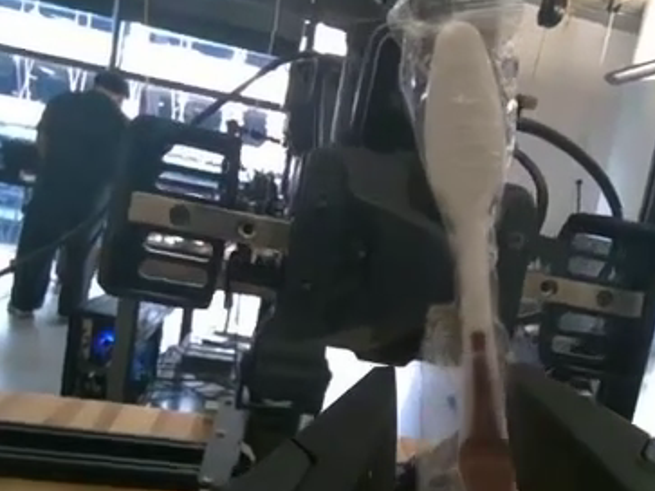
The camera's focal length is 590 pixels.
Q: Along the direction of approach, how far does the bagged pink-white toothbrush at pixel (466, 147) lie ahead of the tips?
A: about 0.6 inches
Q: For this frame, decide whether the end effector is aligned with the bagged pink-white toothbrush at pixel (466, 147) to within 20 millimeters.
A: no
